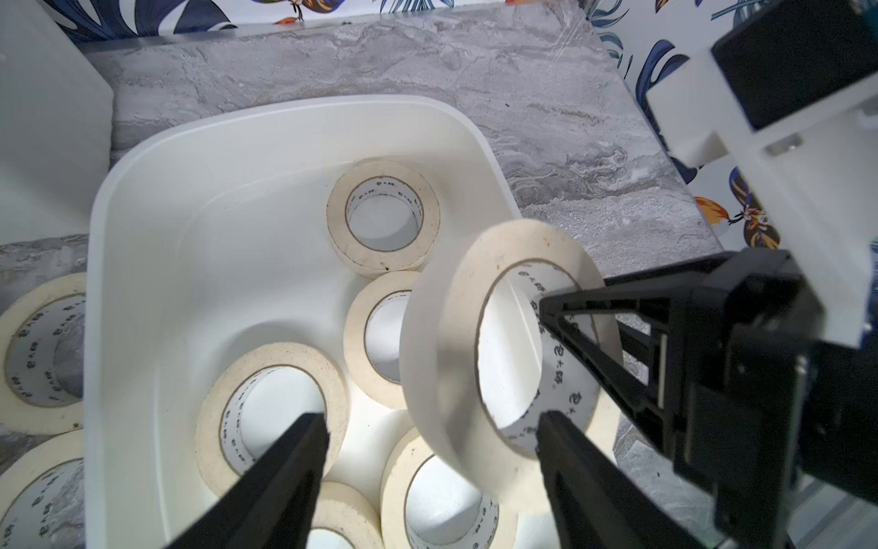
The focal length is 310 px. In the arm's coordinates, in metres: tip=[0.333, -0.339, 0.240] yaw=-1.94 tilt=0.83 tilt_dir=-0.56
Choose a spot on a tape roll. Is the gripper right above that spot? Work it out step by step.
Tape roll: at (376, 178)
Where the gripper would land: (410, 413)
Error right in the image ≈ -0.022 m
Error up in the image ≈ 0.203 m
Image right, in the arm's axes = (cos(yaw), sin(yaw)) = (cos(-1.94), sin(-1.94)) = (-0.361, -0.933)
Image up, in the arm's axes = (-sin(yaw), cos(yaw)) = (0.933, -0.361)
Move = error right * image right + error up * image up = -0.022 * (-0.361, -0.933) + 0.203 * (0.933, -0.361) = (0.197, -0.053) m
New position = tip + move = (0.333, -0.339) + (0.197, -0.053) = (0.530, -0.392) m
Length of the move = sqrt(0.197^2 + (-0.053)^2) = 0.204 m
Lined up (within 0.02 m)? 0.204 >= 0.02, so no
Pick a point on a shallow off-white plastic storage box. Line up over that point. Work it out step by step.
Shallow off-white plastic storage box: at (217, 273)
Where the gripper would land: (410, 413)
Error right in the image ≈ -0.170 m
Error up in the image ≈ 0.107 m
Image right, in the arm's axes = (cos(yaw), sin(yaw)) = (cos(-1.94), sin(-1.94)) = (-0.361, -0.933)
Image up, in the arm's axes = (-sin(yaw), cos(yaw)) = (0.933, -0.361)
Move = error right * image right + error up * image up = -0.170 * (-0.361, -0.933) + 0.107 * (0.933, -0.361) = (0.161, 0.120) m
New position = tip + move = (0.333, -0.339) + (0.161, 0.120) = (0.494, -0.219) m
Length of the move = sqrt(0.161^2 + 0.120^2) = 0.201 m
Lined up before moving (within 0.02 m)? 0.201 >= 0.02, so no
